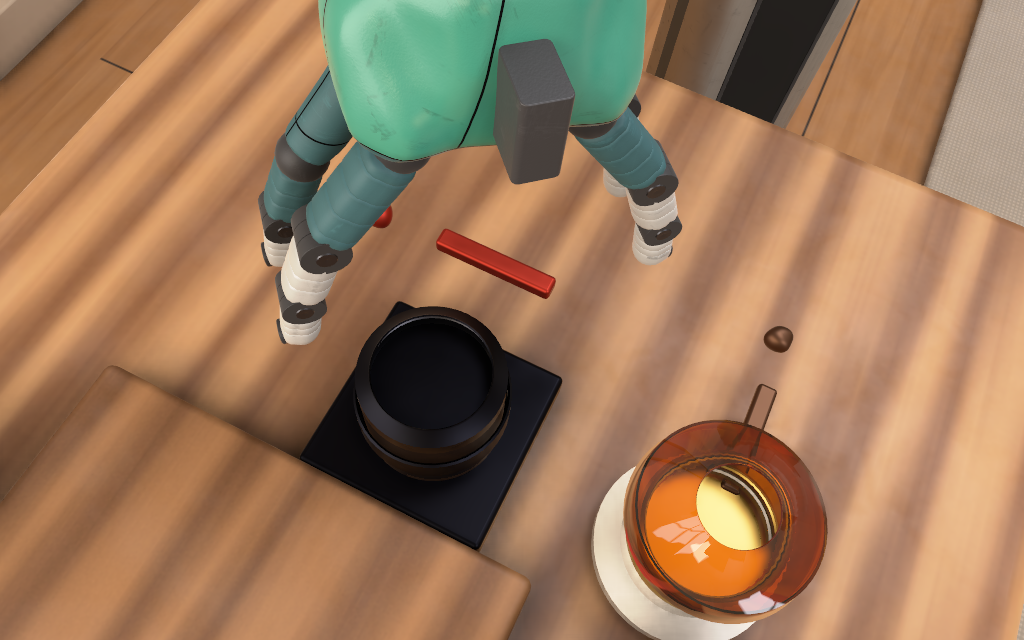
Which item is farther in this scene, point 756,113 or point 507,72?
point 756,113

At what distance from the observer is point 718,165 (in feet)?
1.711

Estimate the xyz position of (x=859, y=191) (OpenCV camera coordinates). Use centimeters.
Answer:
(21.8, -8.0, 51.9)

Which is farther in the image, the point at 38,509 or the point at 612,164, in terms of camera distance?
the point at 38,509

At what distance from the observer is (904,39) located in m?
1.602

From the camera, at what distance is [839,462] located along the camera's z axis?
1.446ft

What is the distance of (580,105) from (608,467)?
24.2cm

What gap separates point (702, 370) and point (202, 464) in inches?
10.42

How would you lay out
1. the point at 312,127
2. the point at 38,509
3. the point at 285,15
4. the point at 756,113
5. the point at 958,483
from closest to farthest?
the point at 312,127, the point at 38,509, the point at 958,483, the point at 285,15, the point at 756,113

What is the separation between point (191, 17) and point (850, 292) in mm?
455

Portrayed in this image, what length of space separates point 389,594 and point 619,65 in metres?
0.258

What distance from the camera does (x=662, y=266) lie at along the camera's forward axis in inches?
19.17

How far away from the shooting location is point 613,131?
0.261 meters

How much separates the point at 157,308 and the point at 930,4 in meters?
1.691

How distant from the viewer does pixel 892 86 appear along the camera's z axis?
1547 mm

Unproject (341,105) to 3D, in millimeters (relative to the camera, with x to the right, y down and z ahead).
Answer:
(-48, -60, 233)

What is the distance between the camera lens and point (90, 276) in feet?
1.516

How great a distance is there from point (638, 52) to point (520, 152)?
2.22 inches

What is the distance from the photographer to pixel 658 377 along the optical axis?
1.496 feet

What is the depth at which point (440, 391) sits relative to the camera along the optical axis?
1.222 feet

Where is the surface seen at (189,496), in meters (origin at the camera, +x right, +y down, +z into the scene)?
(-0.152, 0.083, 0.391)

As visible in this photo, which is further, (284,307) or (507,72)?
(284,307)

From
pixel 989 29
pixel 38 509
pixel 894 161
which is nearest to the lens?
pixel 38 509
